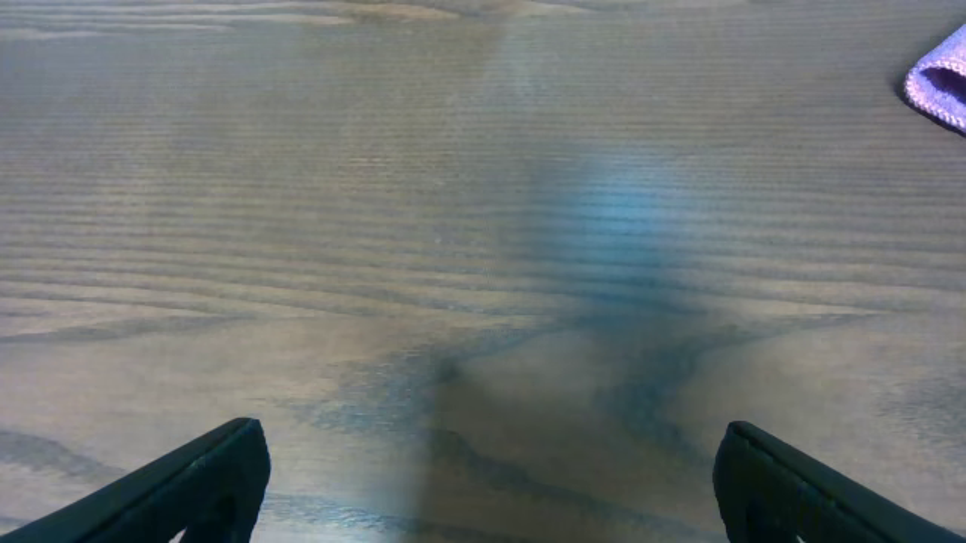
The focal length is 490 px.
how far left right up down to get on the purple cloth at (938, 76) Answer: Right: 8.2 inches and up: 2.2 inches
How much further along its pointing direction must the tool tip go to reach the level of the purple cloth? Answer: 6.8 inches
